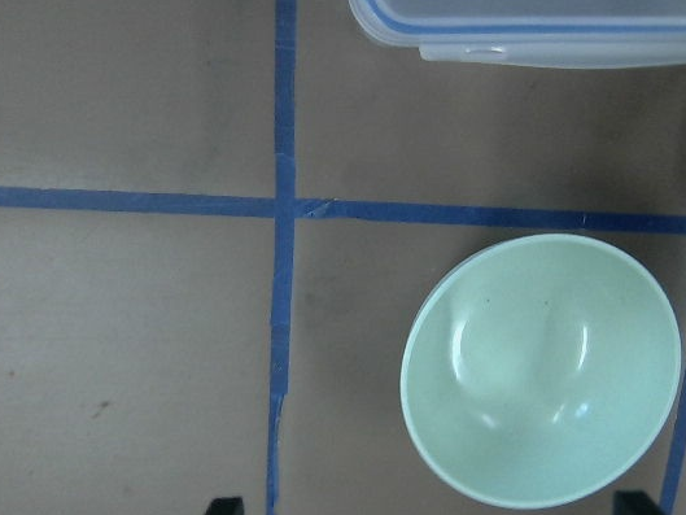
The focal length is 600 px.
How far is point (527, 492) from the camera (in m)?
0.30
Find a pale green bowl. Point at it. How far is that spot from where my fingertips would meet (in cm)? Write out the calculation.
Where the fingertips would meet: pixel (424, 506), depth ≈ 16.0 cm
Pale green bowl: pixel (540, 372), depth ≈ 33.9 cm
Forward = object depth − fingertip depth = 33.9 − 16.0 = 17.9 cm
Right of the fingertips ≈ 7.8 cm
Down from the fingertips ≈ -1.1 cm
Total distance = √(forward² + right² + down²) = √(17.9² + 7.8² + (-1.1)²) = 19.6 cm
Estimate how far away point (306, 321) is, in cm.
32.6
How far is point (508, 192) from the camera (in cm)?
31.8
